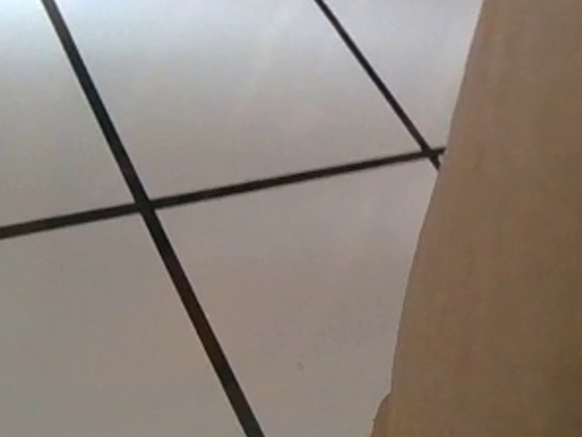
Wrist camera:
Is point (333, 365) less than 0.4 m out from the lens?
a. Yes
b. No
a
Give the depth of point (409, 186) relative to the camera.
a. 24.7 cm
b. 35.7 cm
a
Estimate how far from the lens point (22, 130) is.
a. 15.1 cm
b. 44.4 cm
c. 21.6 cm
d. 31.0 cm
c
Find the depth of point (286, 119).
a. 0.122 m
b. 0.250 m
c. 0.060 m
b
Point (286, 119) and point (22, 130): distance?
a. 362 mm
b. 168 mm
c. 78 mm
c
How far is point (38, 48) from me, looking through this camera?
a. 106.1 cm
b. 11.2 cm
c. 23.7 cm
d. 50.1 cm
c
